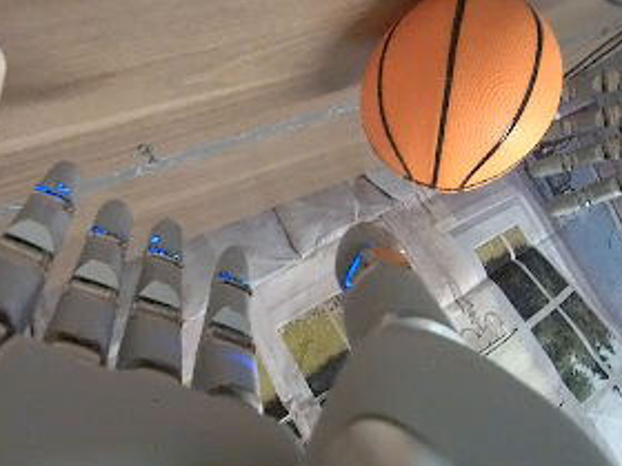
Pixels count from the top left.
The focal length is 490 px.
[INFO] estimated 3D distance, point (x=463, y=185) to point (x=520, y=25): 85 millimetres
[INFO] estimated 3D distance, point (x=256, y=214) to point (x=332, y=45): 382 millimetres
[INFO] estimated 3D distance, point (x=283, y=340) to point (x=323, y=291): 88 millimetres
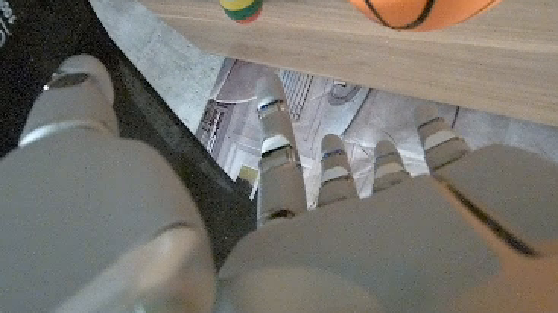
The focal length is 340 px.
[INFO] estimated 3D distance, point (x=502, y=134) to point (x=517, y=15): 221 millimetres
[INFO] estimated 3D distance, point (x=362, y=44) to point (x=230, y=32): 336 millimetres
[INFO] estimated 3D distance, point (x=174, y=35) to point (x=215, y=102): 209 millimetres
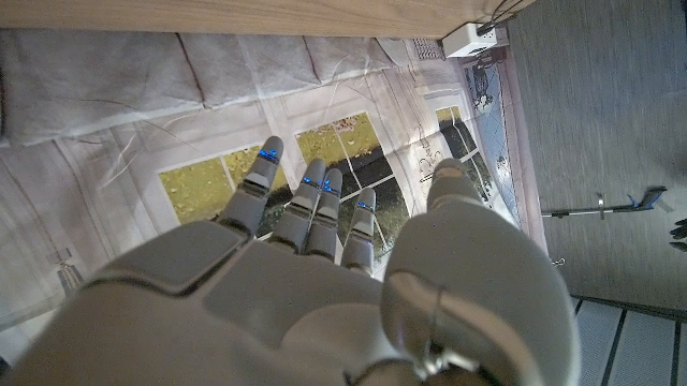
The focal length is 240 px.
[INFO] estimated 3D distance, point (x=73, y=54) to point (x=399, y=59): 516 millimetres
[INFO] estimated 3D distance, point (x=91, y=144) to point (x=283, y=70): 261 millimetres
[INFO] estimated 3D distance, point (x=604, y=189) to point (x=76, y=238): 2119 millimetres
